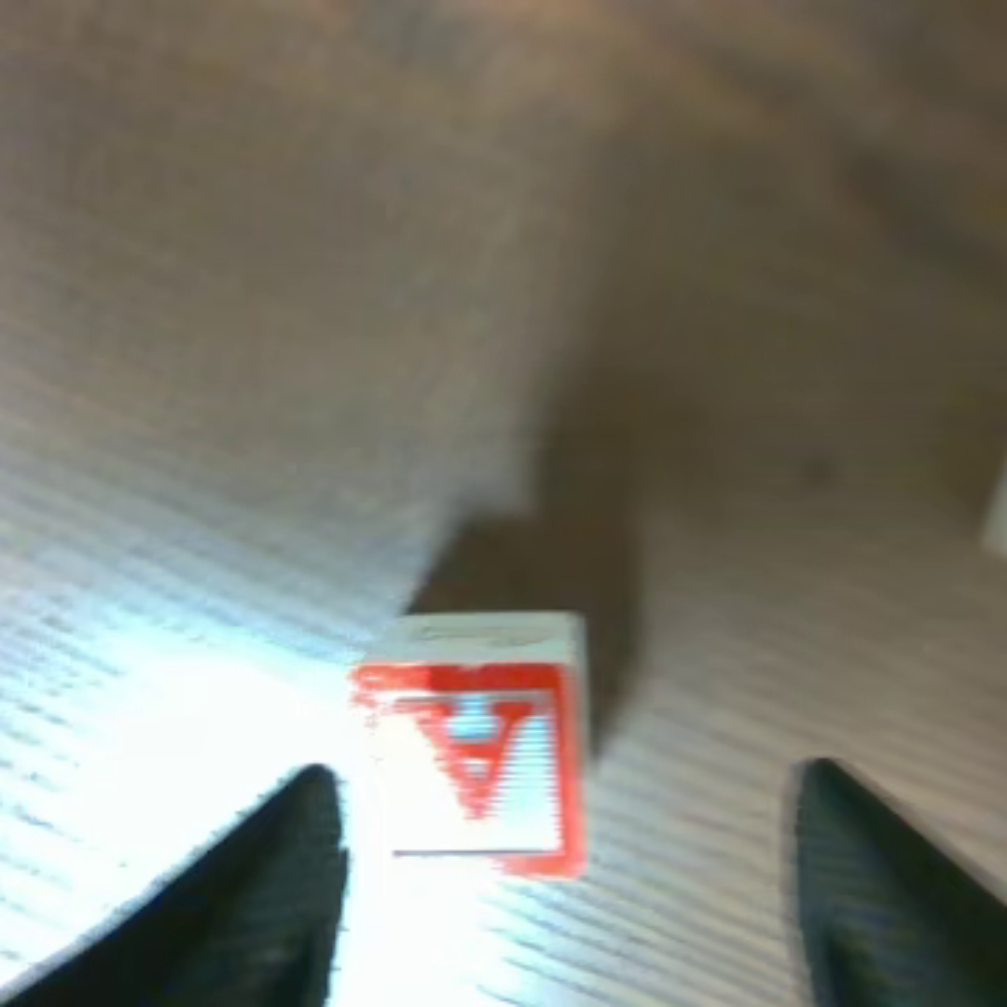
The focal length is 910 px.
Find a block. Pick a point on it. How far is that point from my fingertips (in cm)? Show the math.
Where the fingertips would meet: at (554, 833), depth ≈ 9.5 cm
Block: at (468, 681), depth ≈ 11.8 cm
Ahead = object depth − fingertip depth = 11.8 − 9.5 = 2.3 cm
Right of the fingertips ≈ -1.1 cm
Down from the fingertips ≈ -1.1 cm
Total distance = √(ahead² + right² + down²) = √(2.3² + (-1.1)² + (-1.1)²) = 2.8 cm
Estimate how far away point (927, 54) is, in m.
0.138
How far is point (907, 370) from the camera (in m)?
0.142
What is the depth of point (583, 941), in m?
0.153
